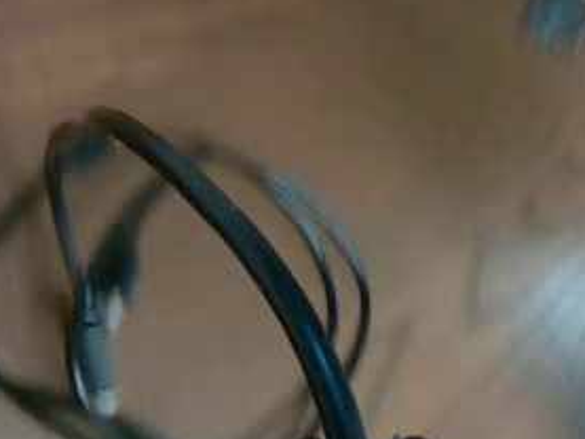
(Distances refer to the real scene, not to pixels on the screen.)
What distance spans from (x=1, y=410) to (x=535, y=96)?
1.374 feet

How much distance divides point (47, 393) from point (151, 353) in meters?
0.04

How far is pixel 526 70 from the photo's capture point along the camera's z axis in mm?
513

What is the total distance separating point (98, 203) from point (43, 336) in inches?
2.34

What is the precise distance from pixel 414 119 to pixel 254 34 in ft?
0.39

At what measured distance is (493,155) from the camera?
466 mm

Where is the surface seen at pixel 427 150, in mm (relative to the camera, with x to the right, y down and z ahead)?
(86, -43, 428)

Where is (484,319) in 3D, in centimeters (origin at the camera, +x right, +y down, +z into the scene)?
(12.2, 6.3, 42.4)

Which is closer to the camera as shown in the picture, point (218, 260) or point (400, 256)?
point (218, 260)

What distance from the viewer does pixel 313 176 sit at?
0.37m

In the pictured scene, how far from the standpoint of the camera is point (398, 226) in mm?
399

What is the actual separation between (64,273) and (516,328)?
288mm

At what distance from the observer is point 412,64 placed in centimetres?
43.8

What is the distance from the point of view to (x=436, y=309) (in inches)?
15.85

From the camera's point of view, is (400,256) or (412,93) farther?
(412,93)

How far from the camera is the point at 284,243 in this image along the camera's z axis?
1.151 ft

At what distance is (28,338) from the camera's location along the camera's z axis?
0.27 meters

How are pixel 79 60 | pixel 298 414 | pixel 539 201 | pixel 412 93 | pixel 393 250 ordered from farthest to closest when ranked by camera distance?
pixel 539 201
pixel 412 93
pixel 393 250
pixel 298 414
pixel 79 60

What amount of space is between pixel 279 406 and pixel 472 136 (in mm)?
232

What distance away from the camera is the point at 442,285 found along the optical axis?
409mm

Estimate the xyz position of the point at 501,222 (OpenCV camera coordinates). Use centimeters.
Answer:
(14.3, 0.2, 45.5)

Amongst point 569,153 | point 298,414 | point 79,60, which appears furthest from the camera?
point 569,153

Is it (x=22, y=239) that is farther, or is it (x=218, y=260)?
(x=218, y=260)
